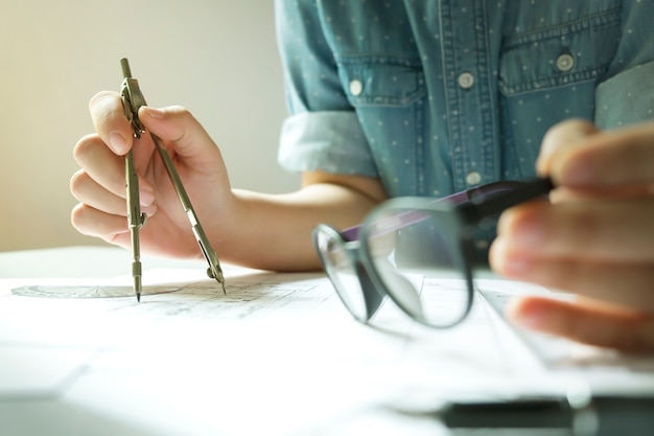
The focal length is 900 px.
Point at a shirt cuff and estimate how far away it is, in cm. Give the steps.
Position in the image: (325, 144)
Edge pixels: (281, 136), (371, 154)
Span in the image = √((371 − 281)² + (154 − 136)²) = 92 px
Physical span ≈ 8.4 cm
Distance = focal length × physical span / span in the image = 900 × 8.4 / 92 = 82.2 cm
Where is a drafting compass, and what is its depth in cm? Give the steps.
Position in the image: (133, 185)
Edge pixels: (120, 60), (223, 290)
Span in the image = √((223 − 120)² + (290 − 60)²) = 252 px
Physical span ≈ 16.6 cm
Distance = focal length × physical span / span in the image = 900 × 16.6 / 252 = 59.3 cm
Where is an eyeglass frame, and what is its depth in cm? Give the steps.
Position in the image: (461, 224)
Edge pixels: (329, 278), (551, 180)
Span in the image = √((551 − 329)² + (278 − 180)²) = 243 px
Physical span ≈ 11.1 cm
Distance = focal length × physical span / span in the image = 900 × 11.1 / 243 = 41.1 cm
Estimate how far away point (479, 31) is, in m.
0.74
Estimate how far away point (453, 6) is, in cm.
74.6
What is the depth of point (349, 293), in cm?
50.6
